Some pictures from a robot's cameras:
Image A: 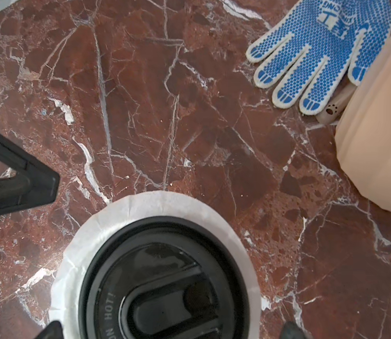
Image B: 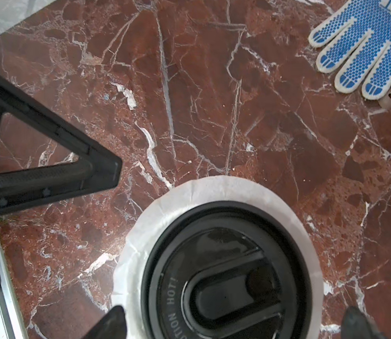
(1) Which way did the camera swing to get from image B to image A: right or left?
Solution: right
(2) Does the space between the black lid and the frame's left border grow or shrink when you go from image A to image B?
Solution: grow
